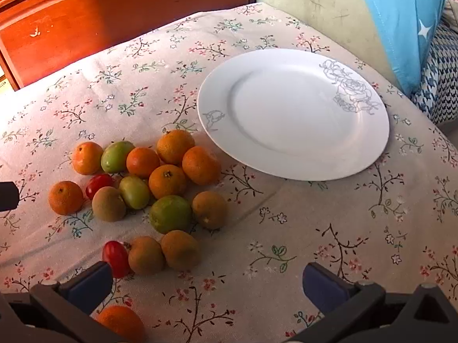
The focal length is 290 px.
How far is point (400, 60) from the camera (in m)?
0.278
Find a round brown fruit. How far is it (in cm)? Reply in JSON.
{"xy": [182, 250], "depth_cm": 19.7}
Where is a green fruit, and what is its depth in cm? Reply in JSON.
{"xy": [171, 213], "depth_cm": 21.1}
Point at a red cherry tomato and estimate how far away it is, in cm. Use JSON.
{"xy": [114, 253], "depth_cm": 20.4}
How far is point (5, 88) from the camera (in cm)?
47.1
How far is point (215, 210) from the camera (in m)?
0.215
